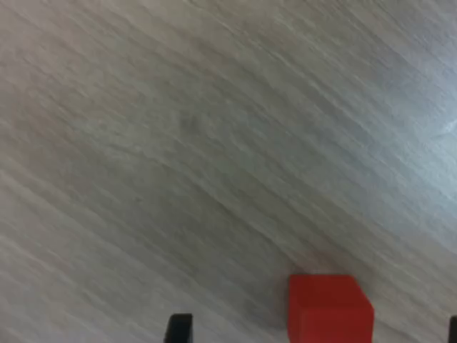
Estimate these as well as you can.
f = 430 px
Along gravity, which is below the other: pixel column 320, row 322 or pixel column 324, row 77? Pixel column 324, row 77.
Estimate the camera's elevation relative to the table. 15.9 centimeters.
